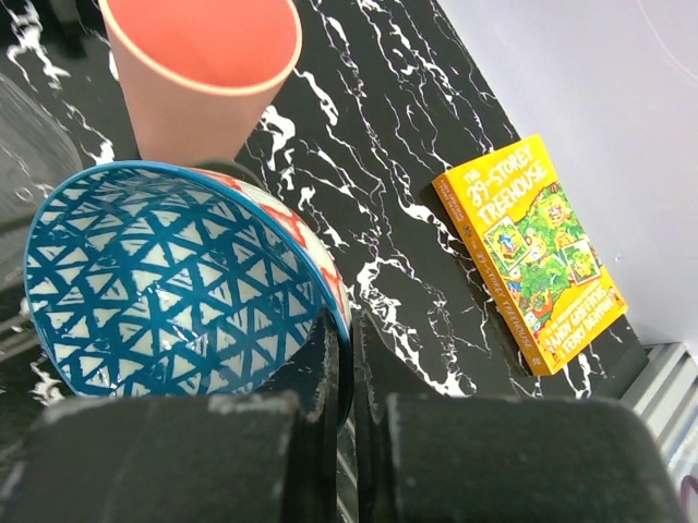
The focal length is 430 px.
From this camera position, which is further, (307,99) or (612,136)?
(612,136)

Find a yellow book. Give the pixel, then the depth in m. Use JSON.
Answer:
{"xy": [531, 251], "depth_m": 0.389}

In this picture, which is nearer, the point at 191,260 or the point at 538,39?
the point at 191,260

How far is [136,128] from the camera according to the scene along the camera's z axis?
0.790 ft

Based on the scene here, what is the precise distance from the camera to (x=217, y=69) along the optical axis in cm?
26.3

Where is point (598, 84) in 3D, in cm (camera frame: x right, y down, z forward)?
(24.8, -18.4, 42.8)

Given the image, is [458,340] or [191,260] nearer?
[191,260]

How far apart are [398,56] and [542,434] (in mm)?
446

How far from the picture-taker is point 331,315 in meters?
0.124

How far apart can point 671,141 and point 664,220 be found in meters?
0.083

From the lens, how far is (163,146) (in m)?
0.238

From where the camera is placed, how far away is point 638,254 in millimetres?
474

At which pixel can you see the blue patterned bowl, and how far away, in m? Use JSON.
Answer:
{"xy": [165, 283], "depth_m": 0.175}

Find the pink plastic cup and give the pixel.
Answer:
[202, 76]

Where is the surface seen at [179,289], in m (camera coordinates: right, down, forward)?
(-0.072, 0.010, 0.177)

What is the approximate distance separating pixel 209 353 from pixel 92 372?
4.4cm

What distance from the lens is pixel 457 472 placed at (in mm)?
32

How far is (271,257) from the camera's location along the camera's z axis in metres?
0.164

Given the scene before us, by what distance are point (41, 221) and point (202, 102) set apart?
0.276 feet

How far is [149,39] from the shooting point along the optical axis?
0.232 m
